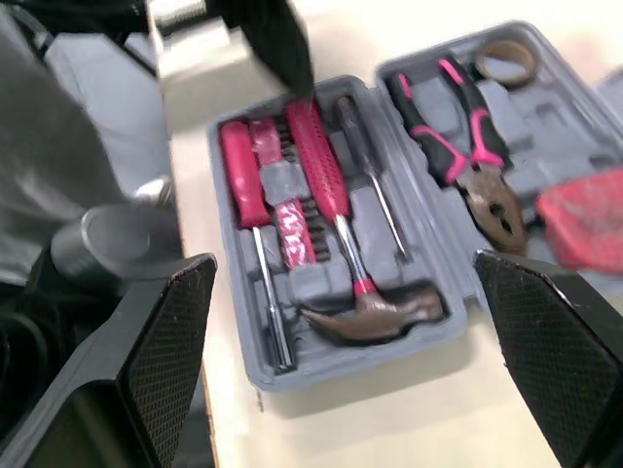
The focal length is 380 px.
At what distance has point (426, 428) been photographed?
0.18m

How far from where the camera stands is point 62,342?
0.874 feet

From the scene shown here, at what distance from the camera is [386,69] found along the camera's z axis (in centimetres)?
28.0

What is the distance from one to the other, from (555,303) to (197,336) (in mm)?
74

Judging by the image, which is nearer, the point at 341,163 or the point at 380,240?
the point at 380,240

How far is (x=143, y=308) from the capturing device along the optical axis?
6.8cm

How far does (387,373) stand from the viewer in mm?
197

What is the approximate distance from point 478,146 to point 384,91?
3.18 inches

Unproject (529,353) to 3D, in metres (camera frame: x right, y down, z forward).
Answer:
(0.045, 0.025, 0.079)

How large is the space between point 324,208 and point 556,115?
0.532ft

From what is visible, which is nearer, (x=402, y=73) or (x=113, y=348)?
(x=113, y=348)

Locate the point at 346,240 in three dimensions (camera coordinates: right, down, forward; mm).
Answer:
(19, 5, 230)

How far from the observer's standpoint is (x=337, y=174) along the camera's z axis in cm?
25.2

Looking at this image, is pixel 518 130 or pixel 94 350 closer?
pixel 94 350

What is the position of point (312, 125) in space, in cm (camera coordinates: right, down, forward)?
(-0.1, -7.6, 27.1)

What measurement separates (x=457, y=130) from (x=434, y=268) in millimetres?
102

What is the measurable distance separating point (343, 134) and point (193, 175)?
0.381ft

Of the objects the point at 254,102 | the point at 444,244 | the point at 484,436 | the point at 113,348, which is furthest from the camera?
the point at 254,102

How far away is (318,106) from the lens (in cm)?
28.5

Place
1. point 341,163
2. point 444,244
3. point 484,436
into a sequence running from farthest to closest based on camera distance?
point 341,163, point 444,244, point 484,436

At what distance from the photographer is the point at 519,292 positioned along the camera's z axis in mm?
82

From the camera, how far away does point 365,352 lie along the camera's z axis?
19.5 cm

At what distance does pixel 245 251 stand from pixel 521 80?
0.22 meters
